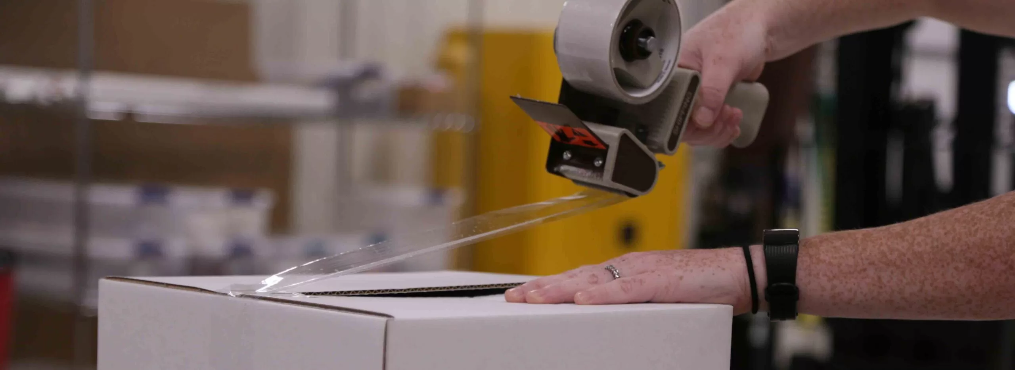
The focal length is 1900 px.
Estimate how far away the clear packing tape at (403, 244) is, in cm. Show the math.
Endpoints: (237, 293), (610, 193)
Physical size ≈ 28.9 cm
Size in the image = √((610 − 237)² + (293 − 193)²) = 386 px
Distance = focal length × physical size / size in the image = 1900 × 28.9 / 386 = 142.3 cm
